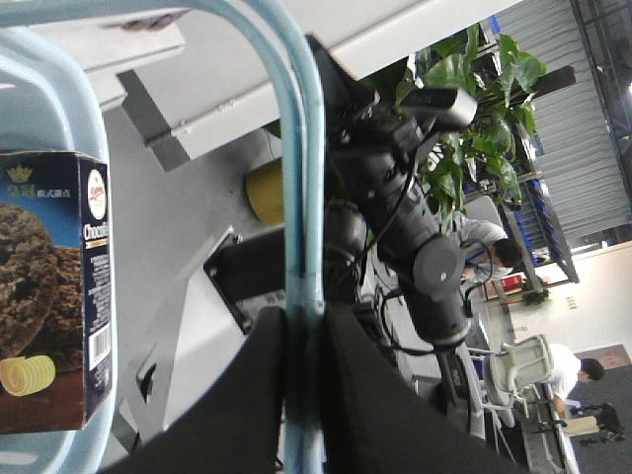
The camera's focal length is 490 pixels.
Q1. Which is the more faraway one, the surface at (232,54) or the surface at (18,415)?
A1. The surface at (232,54) lies farther out.

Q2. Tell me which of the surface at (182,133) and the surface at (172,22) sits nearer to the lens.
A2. The surface at (172,22) is nearer.

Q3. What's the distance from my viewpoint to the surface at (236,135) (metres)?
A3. It's roughly 1.54 m from the lens.

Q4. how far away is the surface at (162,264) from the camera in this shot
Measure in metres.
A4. 1.52 m.

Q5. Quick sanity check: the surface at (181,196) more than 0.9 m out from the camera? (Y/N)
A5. Y

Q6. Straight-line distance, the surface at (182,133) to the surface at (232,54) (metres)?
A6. Close to 0.33 m.

